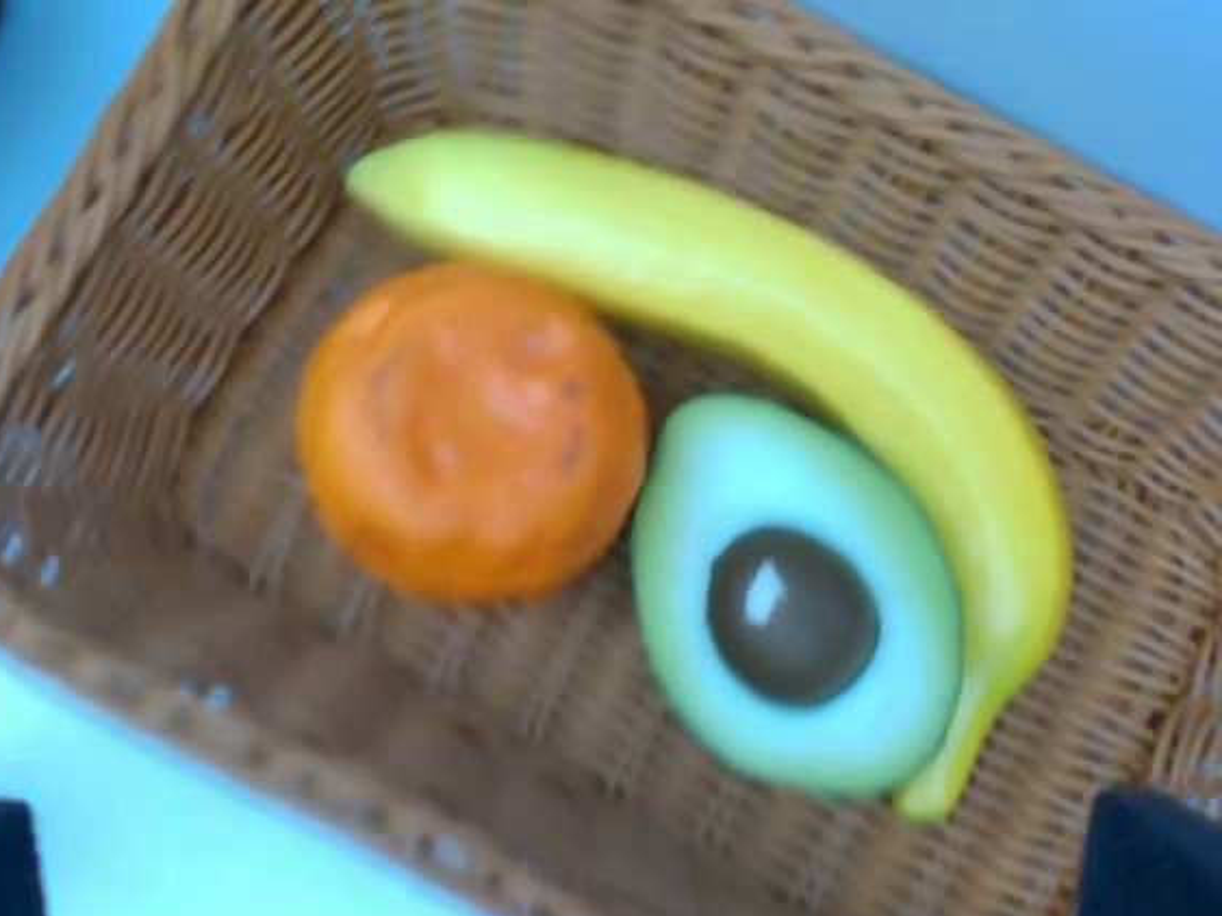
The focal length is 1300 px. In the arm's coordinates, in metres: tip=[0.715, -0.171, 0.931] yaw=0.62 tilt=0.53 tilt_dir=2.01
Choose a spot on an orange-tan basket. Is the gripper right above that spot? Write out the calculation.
Orange-tan basket: pixel (96, 346)
Going straight down, the gripper lands at: (471, 773)
Gap right in the picture: about -0.078 m
Gap up in the picture: about 0.087 m
Picture right, in the arm's axes = (cos(yaw), sin(yaw)) = (cos(0.62), sin(0.62)) = (0.814, 0.581)
Picture up, in the arm's axes = (-sin(yaw), cos(yaw)) = (-0.581, 0.814)
Move = gap right * picture right + gap up * picture up = -0.078 * (0.814, 0.581) + 0.087 * (-0.581, 0.814) = (-0.114, 0.025) m
Goal = tip + move = (0.715, -0.171) + (-0.114, 0.025) = (0.601, -0.146) m
Distance to move = sqrt((-0.114)^2 + 0.025^2) = 0.117 m
Lined up (within 0.02 m)? 0.117 >= 0.02, so no
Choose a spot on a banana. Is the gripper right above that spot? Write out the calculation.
Banana: pixel (745, 272)
Going straight down, the gripper lands at: (471, 773)
Gap right in the picture: about 0.056 m
Gap up in the picture: about 0.105 m
Picture right, in the arm's axes = (cos(yaw), sin(yaw)) = (cos(0.62), sin(0.62)) = (0.814, 0.581)
Picture up, in the arm's axes = (-sin(yaw), cos(yaw)) = (-0.581, 0.814)
Move = gap right * picture right + gap up * picture up = 0.056 * (0.814, 0.581) + 0.105 * (-0.581, 0.814) = (-0.015, 0.118) m
Goal = tip + move = (0.715, -0.171) + (-0.015, 0.118) = (0.700, -0.053) m
Distance to move = sqrt((-0.015)^2 + 0.118^2) = 0.119 m
Lined up (within 0.02 m)? 0.119 >= 0.02, so no
